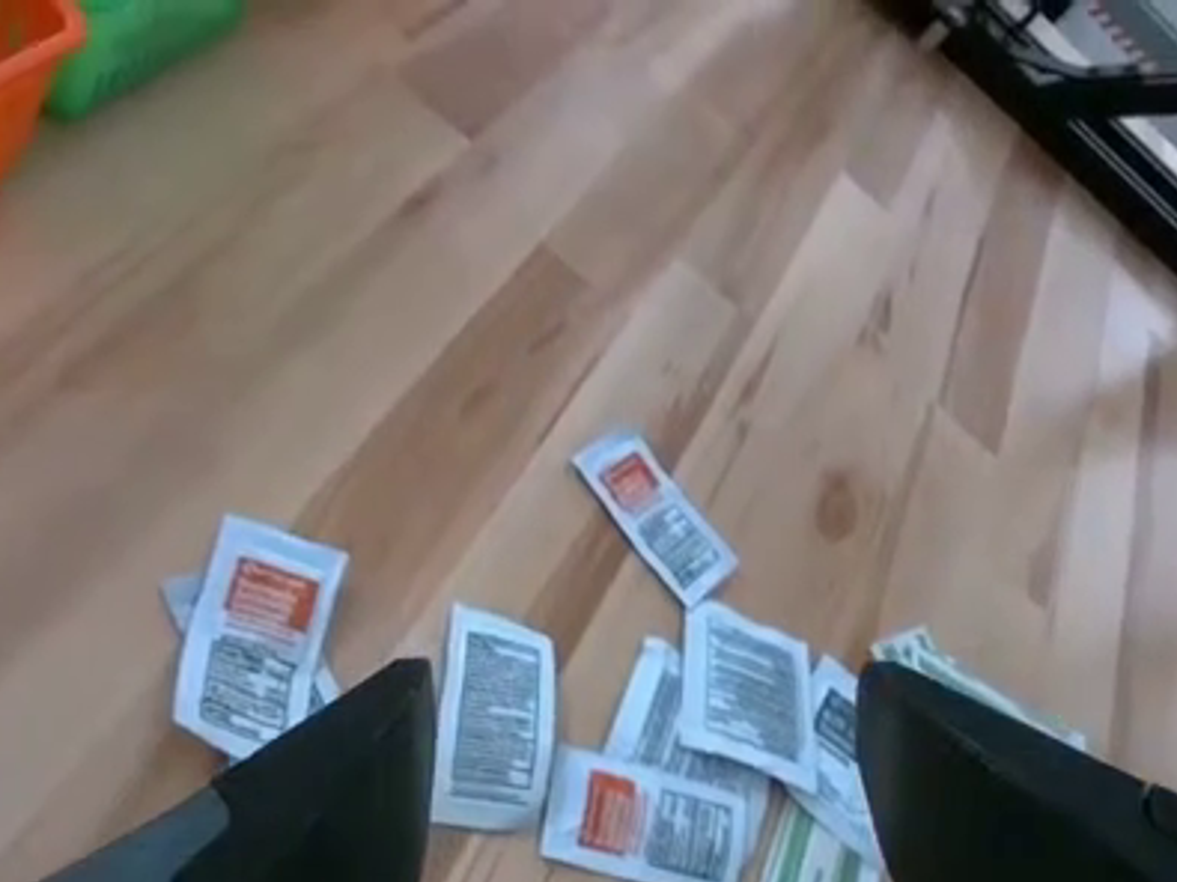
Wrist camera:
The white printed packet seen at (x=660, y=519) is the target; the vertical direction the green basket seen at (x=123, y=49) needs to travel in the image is down.
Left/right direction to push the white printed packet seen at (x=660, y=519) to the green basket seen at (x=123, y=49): left.
